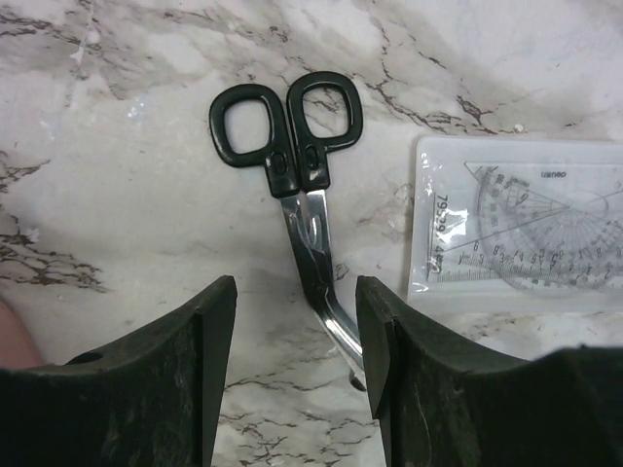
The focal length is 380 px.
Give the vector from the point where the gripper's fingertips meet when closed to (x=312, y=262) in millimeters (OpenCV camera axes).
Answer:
(7, -6, 21)

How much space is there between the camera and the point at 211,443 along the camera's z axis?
10.9cm

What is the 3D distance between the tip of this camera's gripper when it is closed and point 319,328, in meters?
0.04

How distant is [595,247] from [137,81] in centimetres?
22.0

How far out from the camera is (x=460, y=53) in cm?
16.4

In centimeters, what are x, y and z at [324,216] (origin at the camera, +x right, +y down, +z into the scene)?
(0.5, -0.8, 16.8)

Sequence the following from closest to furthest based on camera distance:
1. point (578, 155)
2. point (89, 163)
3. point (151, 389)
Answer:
point (151, 389)
point (89, 163)
point (578, 155)

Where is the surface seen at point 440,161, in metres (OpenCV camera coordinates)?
(0.056, -0.033, 0.170)

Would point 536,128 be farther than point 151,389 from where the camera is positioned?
Yes

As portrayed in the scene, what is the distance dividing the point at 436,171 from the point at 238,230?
0.09m

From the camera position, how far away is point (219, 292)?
4.76 inches

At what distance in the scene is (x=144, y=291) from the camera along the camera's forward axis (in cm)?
16.6

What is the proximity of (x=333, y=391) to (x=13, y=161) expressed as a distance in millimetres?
170

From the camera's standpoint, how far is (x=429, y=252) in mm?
176

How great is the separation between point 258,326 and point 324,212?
6.0cm

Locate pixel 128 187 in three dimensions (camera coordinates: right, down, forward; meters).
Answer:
(-0.077, -0.020, 0.159)

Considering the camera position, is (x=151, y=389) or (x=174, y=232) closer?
(x=151, y=389)

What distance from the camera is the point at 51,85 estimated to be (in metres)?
0.15

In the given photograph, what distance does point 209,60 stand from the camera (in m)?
0.15

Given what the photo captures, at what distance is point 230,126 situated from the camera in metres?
0.16

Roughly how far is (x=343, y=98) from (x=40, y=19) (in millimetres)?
121

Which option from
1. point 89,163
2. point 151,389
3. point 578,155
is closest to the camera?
point 151,389

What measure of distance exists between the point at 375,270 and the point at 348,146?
0.188ft

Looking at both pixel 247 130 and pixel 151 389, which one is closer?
pixel 151 389

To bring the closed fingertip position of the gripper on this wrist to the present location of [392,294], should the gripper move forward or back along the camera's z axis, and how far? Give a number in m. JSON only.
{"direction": "back", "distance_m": 0.031}

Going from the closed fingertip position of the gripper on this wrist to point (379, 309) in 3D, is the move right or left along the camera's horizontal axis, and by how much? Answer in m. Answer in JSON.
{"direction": "right", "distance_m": 0.025}

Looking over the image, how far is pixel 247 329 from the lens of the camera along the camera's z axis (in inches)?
6.85
